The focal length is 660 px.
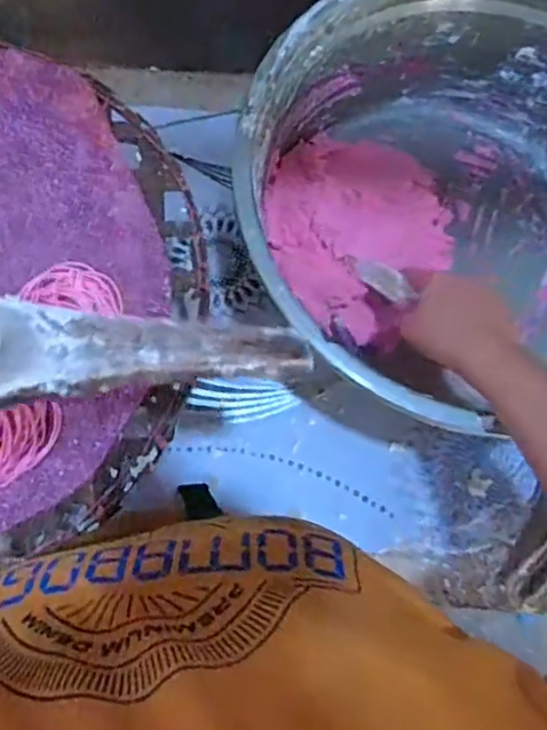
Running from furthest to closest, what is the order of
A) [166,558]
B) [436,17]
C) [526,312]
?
1. [526,312]
2. [436,17]
3. [166,558]

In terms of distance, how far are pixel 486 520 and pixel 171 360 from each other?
0.468 meters

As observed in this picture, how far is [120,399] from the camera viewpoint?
43.0 centimetres

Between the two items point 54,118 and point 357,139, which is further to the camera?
point 357,139

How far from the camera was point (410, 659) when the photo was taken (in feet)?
0.922

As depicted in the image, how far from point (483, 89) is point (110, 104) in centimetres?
43.3

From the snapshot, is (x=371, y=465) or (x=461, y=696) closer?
(x=461, y=696)

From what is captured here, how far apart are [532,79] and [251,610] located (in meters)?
0.604

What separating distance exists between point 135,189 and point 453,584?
44.6 centimetres

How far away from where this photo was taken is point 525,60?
0.658m

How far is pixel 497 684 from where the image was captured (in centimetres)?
27.3

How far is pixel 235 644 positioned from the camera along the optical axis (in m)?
0.293

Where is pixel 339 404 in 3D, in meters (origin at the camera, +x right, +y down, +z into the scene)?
(0.058, 0.034, 0.650)

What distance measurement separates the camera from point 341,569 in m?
0.349

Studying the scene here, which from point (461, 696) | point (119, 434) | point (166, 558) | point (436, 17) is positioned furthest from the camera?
point (436, 17)

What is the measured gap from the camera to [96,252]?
0.453 metres

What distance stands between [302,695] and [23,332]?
174 mm

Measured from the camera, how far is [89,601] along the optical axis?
323 millimetres

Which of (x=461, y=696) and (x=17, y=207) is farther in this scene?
(x=17, y=207)

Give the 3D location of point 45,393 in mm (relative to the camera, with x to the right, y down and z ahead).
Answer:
(-88, 10, 247)

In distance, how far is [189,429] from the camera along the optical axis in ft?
2.097

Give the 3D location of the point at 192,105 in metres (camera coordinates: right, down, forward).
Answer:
(-0.093, -0.291, 0.704)

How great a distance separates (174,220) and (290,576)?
25.1 cm
